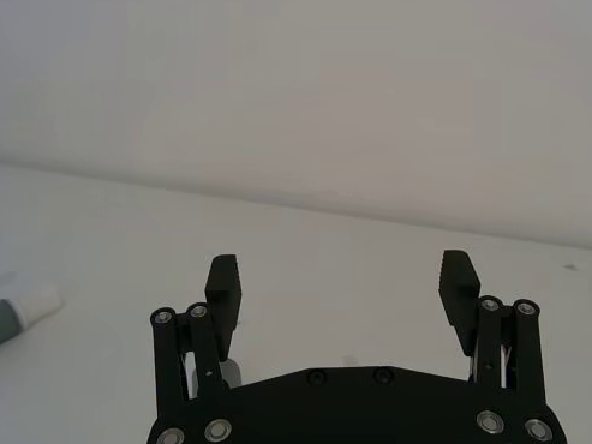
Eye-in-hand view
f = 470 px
(1) How far away from the viewer does point 372,195 sit? Report lengths in centimeters.
Solution: 51.1
(2) distance camera point 101,388
Report lengths in centimeters.
Solution: 31.0
(3) Is point 257,37 farther from the camera than point 440,352, or is it the other way around?
Solution: point 257,37
